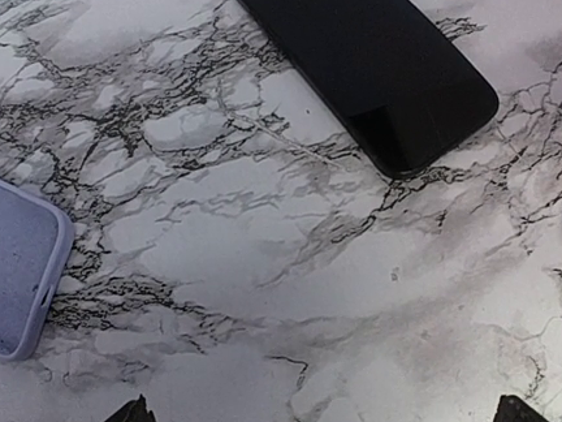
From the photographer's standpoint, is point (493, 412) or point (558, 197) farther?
point (558, 197)

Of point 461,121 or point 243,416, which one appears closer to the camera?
point 243,416

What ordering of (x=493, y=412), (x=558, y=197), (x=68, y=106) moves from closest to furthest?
(x=493, y=412) < (x=558, y=197) < (x=68, y=106)

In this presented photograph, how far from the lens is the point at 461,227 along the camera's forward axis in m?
0.177

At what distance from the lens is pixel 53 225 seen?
7.36 inches

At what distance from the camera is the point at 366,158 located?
0.189 meters

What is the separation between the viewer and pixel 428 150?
18.2 cm

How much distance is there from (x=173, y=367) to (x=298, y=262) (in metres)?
0.068

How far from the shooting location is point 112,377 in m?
0.170

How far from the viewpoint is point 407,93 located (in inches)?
7.44

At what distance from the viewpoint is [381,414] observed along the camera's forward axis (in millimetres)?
158

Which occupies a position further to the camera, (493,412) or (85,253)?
(85,253)

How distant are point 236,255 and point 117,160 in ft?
0.242

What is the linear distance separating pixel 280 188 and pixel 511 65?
13.8 centimetres

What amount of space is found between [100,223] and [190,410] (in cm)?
9.1

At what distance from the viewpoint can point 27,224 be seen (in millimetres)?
188

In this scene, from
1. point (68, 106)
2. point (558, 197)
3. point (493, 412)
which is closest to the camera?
point (493, 412)

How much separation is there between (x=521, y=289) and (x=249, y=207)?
12.3 cm

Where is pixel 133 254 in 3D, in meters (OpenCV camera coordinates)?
(-0.064, 0.019, 0.184)

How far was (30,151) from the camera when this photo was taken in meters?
0.203

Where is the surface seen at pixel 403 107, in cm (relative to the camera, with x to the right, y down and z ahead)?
(5.5, -4.6, 18.7)

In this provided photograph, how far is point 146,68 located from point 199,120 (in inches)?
1.79

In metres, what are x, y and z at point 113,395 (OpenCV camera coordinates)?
(-0.072, 0.078, 0.167)
